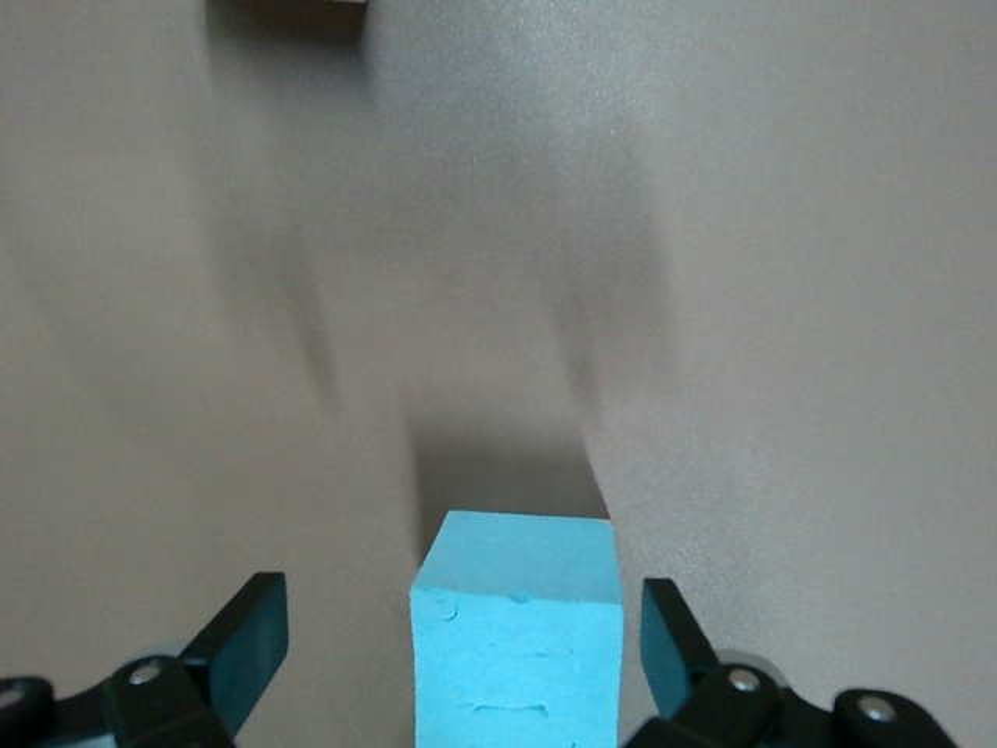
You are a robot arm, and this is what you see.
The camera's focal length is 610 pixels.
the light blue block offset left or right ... Right by 0.6 in.
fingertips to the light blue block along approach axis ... 0.3 in.
